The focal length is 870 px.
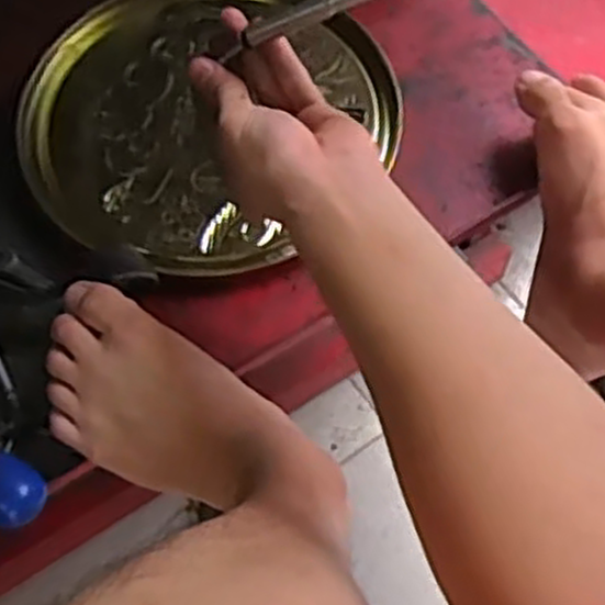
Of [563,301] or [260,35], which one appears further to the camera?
[563,301]

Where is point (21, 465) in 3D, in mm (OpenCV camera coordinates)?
(-159, 93, 507)

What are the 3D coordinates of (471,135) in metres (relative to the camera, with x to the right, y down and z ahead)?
(0.123, -0.121, 0.636)

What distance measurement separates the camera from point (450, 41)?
68.2cm

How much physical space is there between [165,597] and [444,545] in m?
0.094

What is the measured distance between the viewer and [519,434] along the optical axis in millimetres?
277

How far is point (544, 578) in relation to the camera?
24.0cm

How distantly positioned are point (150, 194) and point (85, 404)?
17.7 cm

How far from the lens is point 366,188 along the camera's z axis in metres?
0.404

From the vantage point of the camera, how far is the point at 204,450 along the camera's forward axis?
500 mm

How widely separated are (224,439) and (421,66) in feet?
1.119

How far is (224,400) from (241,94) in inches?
6.64

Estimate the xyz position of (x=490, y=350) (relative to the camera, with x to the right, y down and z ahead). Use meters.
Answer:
(0.068, 0.018, 0.312)

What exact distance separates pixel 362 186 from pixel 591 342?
24.3 centimetres

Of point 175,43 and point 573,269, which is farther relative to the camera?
point 175,43

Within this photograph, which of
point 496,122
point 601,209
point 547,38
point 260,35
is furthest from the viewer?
point 547,38

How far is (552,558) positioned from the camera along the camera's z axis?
24.4cm

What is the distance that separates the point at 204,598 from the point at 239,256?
1.211ft

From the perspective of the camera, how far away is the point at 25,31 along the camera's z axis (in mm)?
719

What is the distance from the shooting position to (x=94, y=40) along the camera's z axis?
0.689 meters

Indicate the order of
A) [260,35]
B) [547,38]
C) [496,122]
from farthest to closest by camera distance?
[547,38] > [496,122] > [260,35]

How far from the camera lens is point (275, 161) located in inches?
16.74

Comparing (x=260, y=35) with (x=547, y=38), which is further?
(x=547, y=38)
